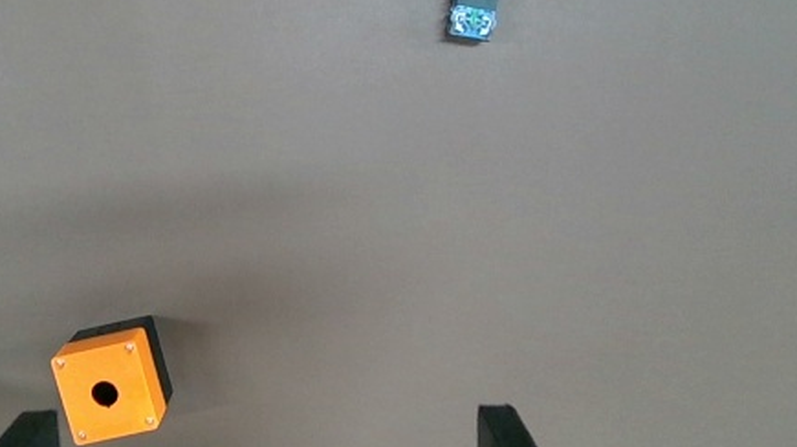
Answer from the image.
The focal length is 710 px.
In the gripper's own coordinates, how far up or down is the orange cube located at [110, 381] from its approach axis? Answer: It's 0.163 m down.
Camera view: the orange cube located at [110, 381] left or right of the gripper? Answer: Left, I think.
